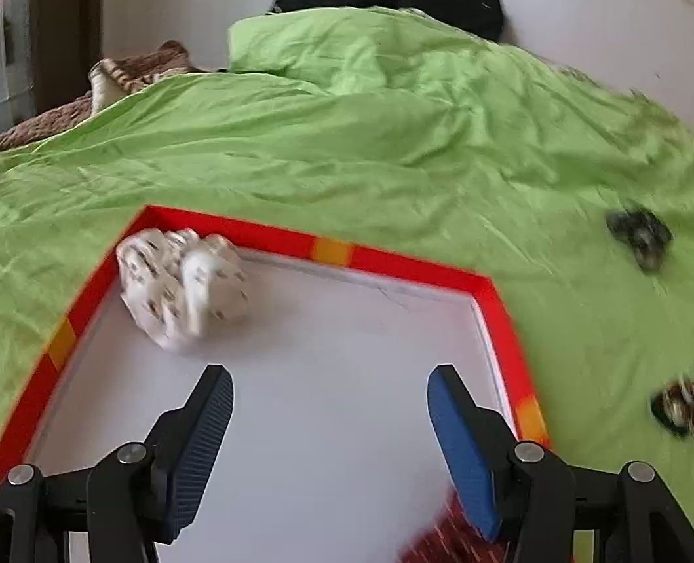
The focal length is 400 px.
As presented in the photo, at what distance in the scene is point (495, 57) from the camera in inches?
20.09

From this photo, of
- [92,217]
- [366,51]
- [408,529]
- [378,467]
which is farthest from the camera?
[366,51]

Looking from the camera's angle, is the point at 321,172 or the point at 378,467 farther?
the point at 321,172

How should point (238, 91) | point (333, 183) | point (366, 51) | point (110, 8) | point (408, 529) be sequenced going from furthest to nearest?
1. point (110, 8)
2. point (366, 51)
3. point (238, 91)
4. point (333, 183)
5. point (408, 529)

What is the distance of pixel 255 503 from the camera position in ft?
0.524

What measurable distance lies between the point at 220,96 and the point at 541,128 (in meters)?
0.439

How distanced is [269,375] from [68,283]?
152mm

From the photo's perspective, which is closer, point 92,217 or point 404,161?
point 92,217

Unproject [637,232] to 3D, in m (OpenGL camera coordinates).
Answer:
(0.373, 0.060, -0.416)

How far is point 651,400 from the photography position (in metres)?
0.257

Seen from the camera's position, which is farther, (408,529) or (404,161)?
(404,161)

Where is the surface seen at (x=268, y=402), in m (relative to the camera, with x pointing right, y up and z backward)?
(-0.041, -0.064, -0.202)

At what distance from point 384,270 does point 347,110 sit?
0.257 meters

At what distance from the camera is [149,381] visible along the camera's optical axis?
7.54 inches

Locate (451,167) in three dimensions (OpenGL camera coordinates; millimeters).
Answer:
(137, 147, -498)

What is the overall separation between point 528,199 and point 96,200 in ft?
1.591

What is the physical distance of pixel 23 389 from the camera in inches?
5.44

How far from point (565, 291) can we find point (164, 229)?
0.353 m

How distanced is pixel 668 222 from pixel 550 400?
1.505ft

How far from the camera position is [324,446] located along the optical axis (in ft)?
0.624

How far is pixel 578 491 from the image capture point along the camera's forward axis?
0.064m

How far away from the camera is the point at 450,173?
487mm

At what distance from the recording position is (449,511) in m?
0.152
